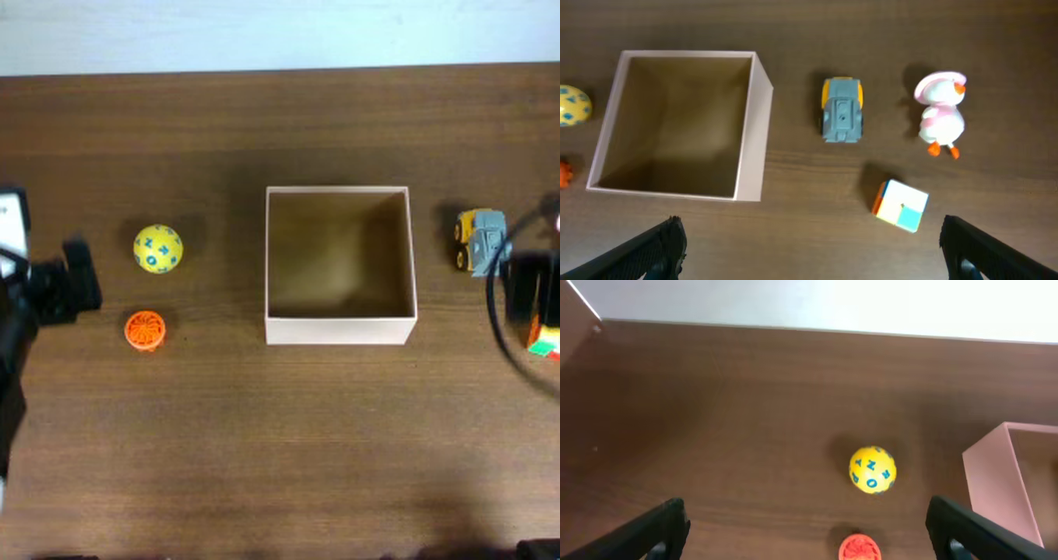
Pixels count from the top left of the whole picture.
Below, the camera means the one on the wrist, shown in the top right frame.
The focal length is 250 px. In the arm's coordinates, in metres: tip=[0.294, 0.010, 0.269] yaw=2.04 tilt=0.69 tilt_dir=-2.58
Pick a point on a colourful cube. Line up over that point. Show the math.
Colourful cube: pixel (901, 205)
Going straight down, the gripper lands at: (821, 213)
Offset right in the image ≈ 0.100 m
Offset up in the image ≈ 0.011 m
Image right, in the arm's axes = (cos(yaw), sin(yaw)) = (cos(2.04), sin(2.04)) = (-0.452, 0.892)
Image up, in the arm's axes = (-sin(yaw), cos(yaw)) = (-0.892, -0.452)
Move = offset right × image right + offset up × image up = 0.100 × (-0.452, 0.892) + 0.011 × (-0.892, -0.452) = (-0.055, 0.084) m
Target = tip + move = (0.294, 0.010) + (-0.055, 0.084) = (0.239, 0.094) m
Length of the move = √((-0.055)² + 0.084²) = 0.100 m
Lined up already (within 0.02 m)? 0.100 ≥ 0.02, so no
